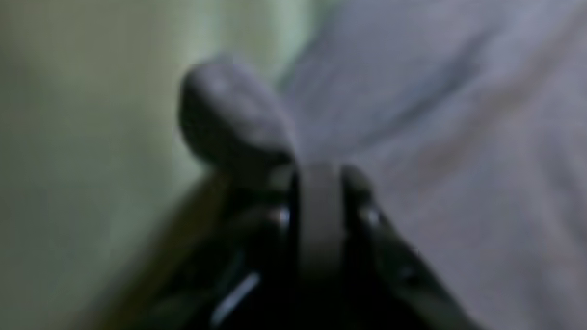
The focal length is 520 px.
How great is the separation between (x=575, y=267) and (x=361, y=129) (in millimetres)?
129

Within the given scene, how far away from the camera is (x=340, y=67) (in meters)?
0.27

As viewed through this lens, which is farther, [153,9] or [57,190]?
[153,9]

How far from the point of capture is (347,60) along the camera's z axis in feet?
0.89

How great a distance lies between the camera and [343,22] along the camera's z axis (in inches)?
11.04

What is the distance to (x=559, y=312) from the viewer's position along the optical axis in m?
0.24

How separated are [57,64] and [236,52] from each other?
0.08 metres

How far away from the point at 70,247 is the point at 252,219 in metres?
0.14

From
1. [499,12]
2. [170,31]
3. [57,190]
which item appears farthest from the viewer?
[499,12]

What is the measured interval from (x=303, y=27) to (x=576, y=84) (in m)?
0.16

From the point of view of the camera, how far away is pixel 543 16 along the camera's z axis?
0.31m

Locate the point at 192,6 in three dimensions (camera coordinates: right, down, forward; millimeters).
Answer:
(-49, -76, 266)

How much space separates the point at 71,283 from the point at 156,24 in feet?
0.42

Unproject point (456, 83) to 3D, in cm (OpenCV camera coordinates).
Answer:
(8.6, -4.2, 28.0)

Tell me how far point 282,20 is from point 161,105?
0.08 metres

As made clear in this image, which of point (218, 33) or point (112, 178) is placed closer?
point (112, 178)

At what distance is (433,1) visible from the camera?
11.75 inches

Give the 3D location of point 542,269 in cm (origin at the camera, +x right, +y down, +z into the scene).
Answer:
(12.3, 5.2, 25.1)

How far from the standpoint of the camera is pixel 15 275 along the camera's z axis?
0.20m

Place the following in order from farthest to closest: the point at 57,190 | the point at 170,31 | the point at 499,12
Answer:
1. the point at 499,12
2. the point at 170,31
3. the point at 57,190

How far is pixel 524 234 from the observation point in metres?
0.26

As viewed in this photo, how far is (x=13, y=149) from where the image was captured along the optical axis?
22.0cm

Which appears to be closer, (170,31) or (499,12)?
(170,31)
